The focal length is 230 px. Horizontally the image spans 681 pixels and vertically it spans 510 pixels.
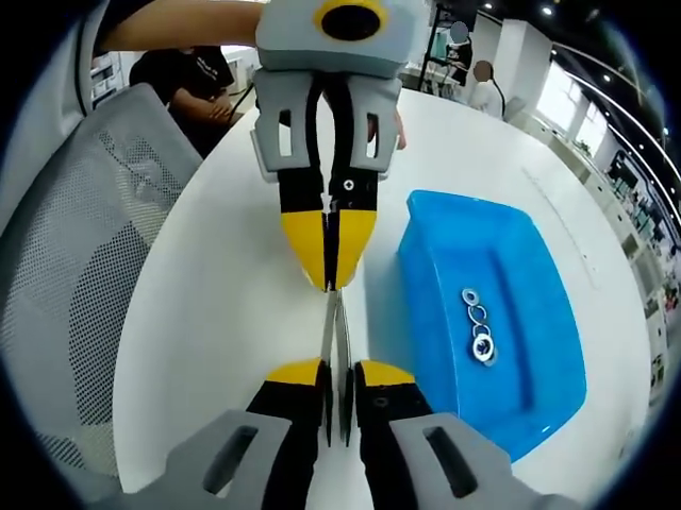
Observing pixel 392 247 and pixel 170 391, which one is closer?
pixel 170 391

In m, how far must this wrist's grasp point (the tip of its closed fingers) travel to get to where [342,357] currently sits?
0.005

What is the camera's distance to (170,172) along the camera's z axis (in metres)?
0.209

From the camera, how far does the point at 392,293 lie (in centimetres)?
15.4

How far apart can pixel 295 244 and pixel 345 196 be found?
36mm

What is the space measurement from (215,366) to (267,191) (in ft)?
0.532

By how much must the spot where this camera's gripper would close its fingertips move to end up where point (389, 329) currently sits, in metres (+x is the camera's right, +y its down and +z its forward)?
(0.027, -0.017, 0.014)

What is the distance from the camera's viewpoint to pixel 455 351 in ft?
0.426

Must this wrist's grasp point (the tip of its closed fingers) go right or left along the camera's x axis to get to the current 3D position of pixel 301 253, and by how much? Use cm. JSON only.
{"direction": "left", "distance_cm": 2.5}

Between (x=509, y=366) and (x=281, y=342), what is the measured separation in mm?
167

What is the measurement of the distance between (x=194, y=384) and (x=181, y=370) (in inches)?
0.54

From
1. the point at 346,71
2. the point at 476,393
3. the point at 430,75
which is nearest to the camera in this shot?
the point at 346,71

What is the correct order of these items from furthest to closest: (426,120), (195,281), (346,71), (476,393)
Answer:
(426,120) → (195,281) → (476,393) → (346,71)

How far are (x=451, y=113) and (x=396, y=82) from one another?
54.1cm

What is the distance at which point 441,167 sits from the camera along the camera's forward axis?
26.3 centimetres

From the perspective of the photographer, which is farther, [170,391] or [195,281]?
[195,281]

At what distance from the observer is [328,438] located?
98mm

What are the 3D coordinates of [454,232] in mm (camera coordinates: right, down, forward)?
(90, -23, 163)

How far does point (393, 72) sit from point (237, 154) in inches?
8.94

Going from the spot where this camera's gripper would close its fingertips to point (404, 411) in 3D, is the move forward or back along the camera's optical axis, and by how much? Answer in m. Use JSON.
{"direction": "back", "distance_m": 0.064}

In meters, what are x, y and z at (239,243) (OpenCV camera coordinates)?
(-0.082, -0.013, 0.167)

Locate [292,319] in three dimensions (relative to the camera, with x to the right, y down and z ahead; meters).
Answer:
(-0.032, 0.038, 0.138)

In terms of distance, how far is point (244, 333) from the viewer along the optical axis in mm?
129

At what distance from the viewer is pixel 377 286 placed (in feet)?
0.515

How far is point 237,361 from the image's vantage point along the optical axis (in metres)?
0.118

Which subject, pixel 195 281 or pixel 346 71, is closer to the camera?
pixel 346 71

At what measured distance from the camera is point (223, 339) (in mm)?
125
